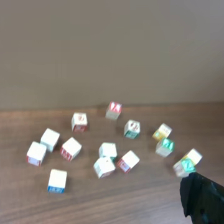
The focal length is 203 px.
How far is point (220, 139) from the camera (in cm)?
59.9
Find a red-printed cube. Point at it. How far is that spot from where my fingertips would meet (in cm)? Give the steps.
Where the fingertips would meet: pixel (88, 183), depth ≈ 9.5 cm
Red-printed cube: pixel (127, 162), depth ≈ 43.0 cm
Forward = object depth − fingertip depth = 43.0 − 9.5 = 33.5 cm
Right of the fingertips ≈ 8.0 cm
Down from the fingertips ≈ 7.2 cm
Distance = √(forward² + right² + down²) = √(33.5² + 8.0² + 7.2²) = 35.2 cm
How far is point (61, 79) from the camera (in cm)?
43.4
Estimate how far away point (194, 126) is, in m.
0.609
